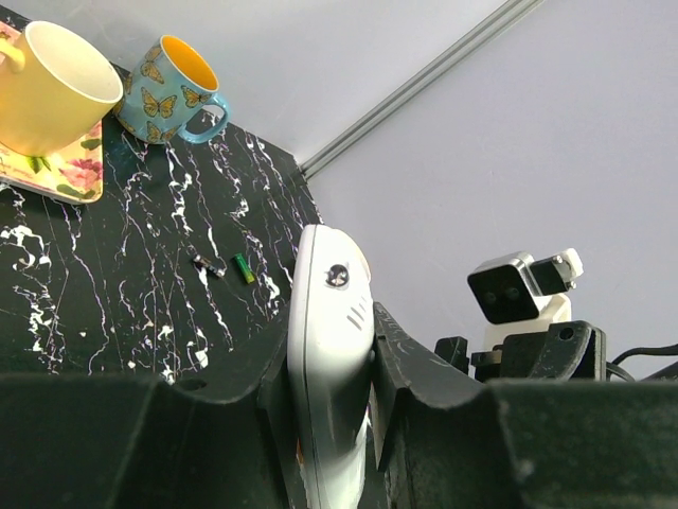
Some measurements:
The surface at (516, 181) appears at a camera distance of 77.1 centimeters.
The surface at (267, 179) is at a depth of 78.0 centimeters.
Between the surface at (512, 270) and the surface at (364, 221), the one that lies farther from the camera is the surface at (364, 221).
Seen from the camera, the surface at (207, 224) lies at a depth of 56.4 centimeters.
